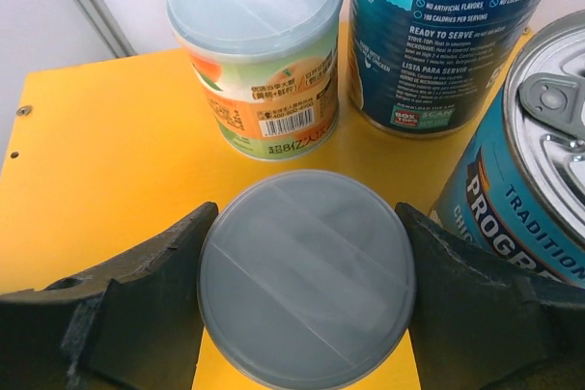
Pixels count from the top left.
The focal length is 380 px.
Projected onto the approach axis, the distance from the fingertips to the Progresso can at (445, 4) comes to fifty-two millimetres.
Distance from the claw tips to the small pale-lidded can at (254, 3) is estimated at eighty-five millimetres.
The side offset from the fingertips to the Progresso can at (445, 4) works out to fifty-one millimetres to the right.
